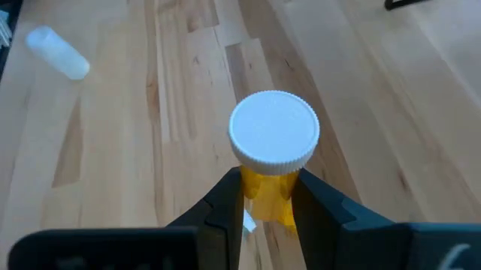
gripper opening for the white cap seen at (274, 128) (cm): 2.5
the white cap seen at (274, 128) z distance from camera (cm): 6.9
